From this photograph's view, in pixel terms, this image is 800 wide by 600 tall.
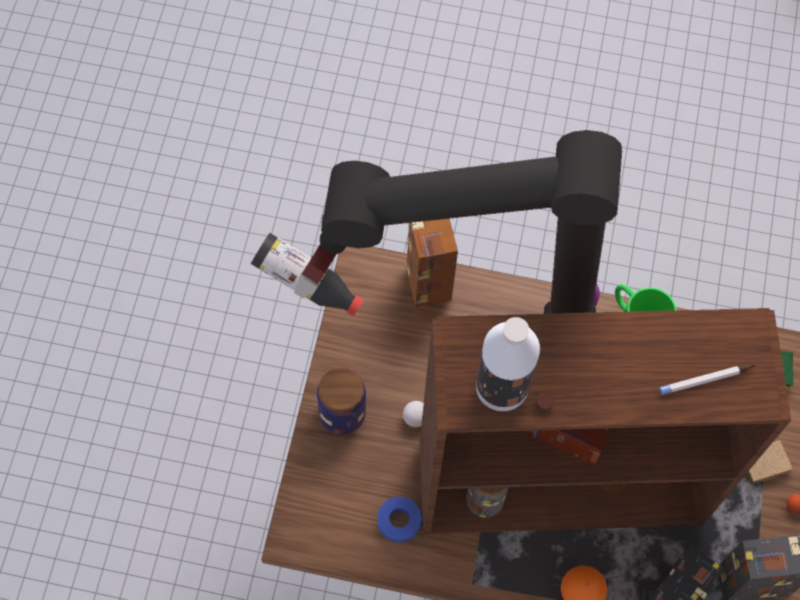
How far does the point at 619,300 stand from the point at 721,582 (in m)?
0.49

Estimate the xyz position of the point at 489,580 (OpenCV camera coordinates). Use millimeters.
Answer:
(141, 441, 2233)

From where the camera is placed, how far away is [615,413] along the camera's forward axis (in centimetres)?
179.7

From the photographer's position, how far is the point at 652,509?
7.456 feet

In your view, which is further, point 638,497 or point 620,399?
point 638,497

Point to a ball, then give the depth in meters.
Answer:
(413, 413), 2.298 meters

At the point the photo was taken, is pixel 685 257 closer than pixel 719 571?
No

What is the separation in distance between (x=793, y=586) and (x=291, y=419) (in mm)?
1360

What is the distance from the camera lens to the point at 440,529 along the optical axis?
7.390ft

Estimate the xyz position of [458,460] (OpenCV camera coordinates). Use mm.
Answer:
(84, 230, 2034)

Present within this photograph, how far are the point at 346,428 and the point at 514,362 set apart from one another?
2.232 feet

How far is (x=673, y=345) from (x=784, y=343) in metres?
0.64

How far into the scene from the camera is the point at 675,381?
1816mm

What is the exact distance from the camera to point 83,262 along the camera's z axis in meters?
3.36

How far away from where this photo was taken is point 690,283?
3369mm

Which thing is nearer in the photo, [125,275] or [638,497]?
[638,497]

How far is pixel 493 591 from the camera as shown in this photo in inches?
87.66

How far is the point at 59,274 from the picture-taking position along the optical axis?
3.35m
